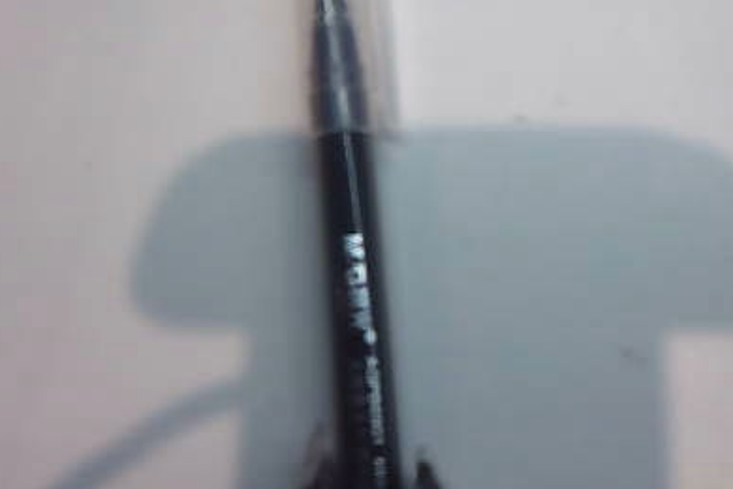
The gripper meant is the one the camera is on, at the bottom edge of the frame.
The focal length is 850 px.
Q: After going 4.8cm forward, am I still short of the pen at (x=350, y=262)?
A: no
